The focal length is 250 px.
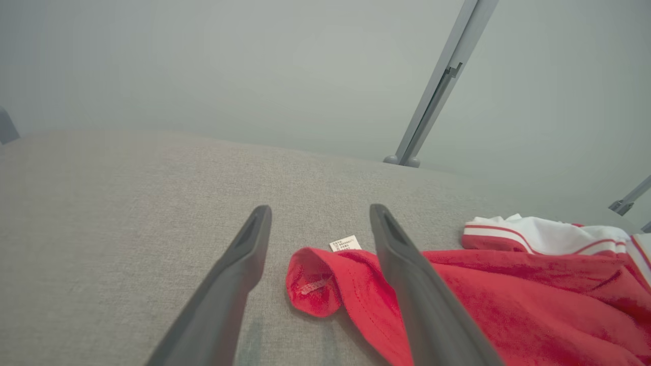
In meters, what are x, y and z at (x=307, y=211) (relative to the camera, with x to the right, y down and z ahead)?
(-0.019, 0.018, 0.259)

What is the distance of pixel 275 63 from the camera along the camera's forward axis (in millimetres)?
535

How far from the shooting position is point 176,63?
51.1 centimetres

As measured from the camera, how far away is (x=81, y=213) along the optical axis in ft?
0.66

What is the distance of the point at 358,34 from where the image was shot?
517 millimetres

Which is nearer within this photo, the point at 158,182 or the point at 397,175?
the point at 158,182

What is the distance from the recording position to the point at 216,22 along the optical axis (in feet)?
1.56

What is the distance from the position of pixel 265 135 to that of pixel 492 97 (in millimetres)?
598

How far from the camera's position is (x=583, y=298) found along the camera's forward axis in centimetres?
17.2

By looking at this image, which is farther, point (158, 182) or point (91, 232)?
point (158, 182)

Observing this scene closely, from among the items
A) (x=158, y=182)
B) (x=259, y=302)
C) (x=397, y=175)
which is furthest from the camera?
(x=397, y=175)

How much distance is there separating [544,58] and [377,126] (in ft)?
1.42

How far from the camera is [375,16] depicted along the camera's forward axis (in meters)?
0.50

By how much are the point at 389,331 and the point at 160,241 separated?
0.601ft

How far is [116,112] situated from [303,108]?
1.410 ft

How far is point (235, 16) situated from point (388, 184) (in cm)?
44.0

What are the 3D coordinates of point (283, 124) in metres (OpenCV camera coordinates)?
(-0.104, -0.174, 0.624)

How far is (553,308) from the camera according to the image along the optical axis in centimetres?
16.7

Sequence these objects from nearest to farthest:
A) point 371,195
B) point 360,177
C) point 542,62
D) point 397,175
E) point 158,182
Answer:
point 158,182, point 371,195, point 360,177, point 397,175, point 542,62

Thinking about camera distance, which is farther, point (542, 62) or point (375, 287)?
point (542, 62)

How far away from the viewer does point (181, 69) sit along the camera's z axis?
0.52 m

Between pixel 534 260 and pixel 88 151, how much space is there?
44.9 cm

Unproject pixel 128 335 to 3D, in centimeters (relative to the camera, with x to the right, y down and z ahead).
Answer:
(-11.6, 8.4, 14.2)
